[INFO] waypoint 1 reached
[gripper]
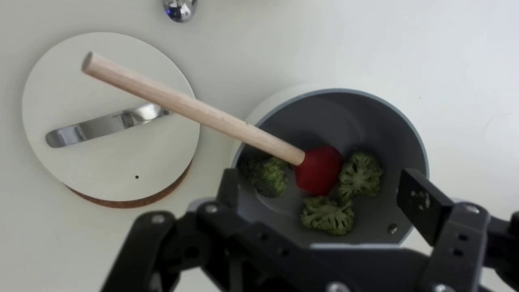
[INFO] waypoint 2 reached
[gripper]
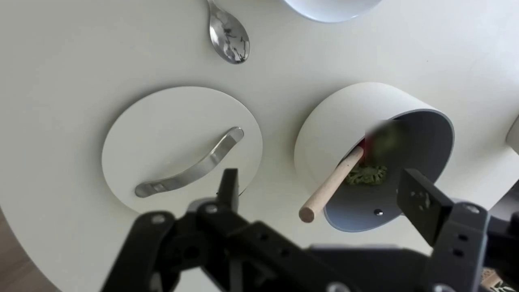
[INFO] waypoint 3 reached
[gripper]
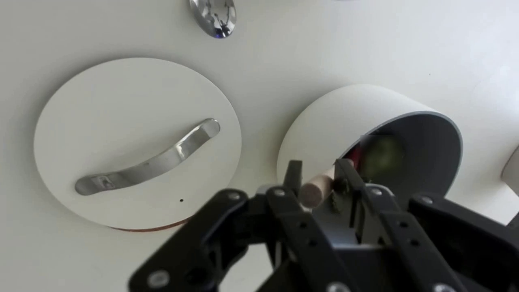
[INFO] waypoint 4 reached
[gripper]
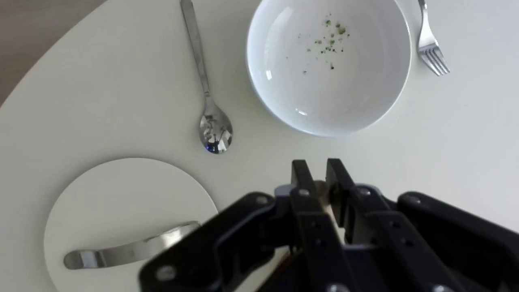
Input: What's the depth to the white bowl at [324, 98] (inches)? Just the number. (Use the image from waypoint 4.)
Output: 14.4
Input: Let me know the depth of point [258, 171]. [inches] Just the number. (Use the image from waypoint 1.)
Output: 13.7
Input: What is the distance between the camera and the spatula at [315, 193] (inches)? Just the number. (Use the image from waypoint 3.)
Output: 6.3
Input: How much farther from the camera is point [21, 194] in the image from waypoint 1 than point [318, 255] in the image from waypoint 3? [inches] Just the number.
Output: 12.1
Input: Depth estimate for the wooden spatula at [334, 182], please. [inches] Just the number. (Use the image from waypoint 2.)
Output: 10.4
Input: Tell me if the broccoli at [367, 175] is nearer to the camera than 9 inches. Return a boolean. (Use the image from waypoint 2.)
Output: False
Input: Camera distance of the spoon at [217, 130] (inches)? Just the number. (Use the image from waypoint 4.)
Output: 13.5
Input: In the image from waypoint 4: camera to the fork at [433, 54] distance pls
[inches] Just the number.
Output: 14.8
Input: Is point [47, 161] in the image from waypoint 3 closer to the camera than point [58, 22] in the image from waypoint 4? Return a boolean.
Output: True
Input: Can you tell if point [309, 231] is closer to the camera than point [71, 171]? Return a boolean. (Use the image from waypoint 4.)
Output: True
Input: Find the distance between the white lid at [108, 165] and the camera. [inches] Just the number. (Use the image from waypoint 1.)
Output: 14.7
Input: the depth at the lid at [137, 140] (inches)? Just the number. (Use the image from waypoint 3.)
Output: 12.3
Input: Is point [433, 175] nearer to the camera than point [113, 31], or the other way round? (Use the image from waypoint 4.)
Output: point [113, 31]
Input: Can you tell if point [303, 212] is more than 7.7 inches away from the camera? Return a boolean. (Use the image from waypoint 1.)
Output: True
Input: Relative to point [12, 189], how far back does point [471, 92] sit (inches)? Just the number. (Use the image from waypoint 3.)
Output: 7.2
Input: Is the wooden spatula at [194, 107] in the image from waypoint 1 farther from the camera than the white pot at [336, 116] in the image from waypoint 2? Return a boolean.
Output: False
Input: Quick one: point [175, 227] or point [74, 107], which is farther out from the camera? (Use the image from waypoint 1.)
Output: point [74, 107]
